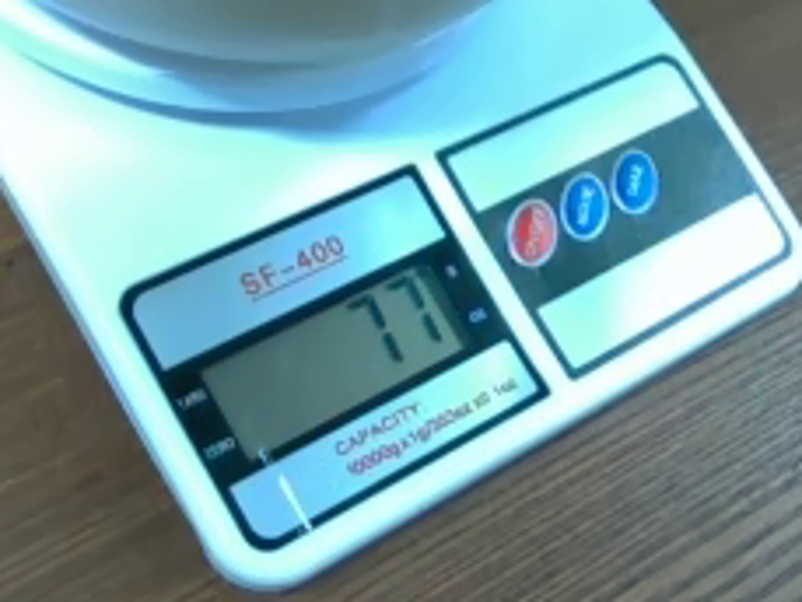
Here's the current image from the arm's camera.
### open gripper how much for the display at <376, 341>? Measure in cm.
That'd be about 2.0 centimetres.

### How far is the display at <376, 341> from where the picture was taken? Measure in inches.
I'd estimate 8.8 inches.

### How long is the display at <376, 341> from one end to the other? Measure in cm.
Probably 5.0 centimetres.

